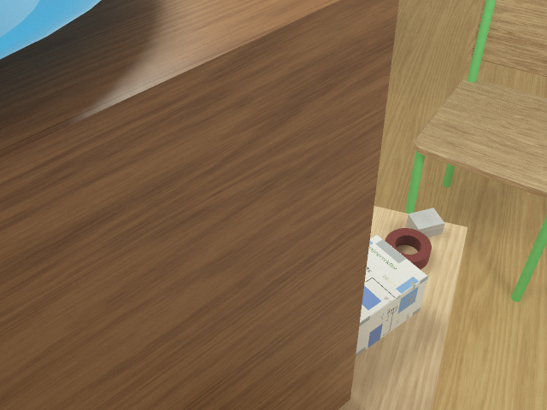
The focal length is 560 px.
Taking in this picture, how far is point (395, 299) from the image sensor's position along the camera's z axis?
591 millimetres

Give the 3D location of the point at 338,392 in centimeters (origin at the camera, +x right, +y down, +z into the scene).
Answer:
(6.3, 18.3, 54.5)

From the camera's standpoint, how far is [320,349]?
0.458 m

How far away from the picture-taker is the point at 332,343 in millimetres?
467

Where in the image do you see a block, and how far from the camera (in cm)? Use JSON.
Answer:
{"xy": [426, 222], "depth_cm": 72.8}

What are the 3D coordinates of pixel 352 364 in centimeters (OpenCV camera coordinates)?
(7.5, 15.1, 52.9)

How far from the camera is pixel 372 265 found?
623 mm

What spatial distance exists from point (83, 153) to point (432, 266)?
1.888 ft

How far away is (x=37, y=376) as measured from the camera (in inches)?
9.83

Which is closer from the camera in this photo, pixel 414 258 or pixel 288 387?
pixel 288 387

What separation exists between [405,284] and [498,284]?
135.0cm

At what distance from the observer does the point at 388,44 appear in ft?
0.971

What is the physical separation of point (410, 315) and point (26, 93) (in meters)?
0.533

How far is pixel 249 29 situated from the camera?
9.35 inches

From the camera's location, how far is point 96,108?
200mm

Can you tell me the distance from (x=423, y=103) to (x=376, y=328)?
82.36 inches
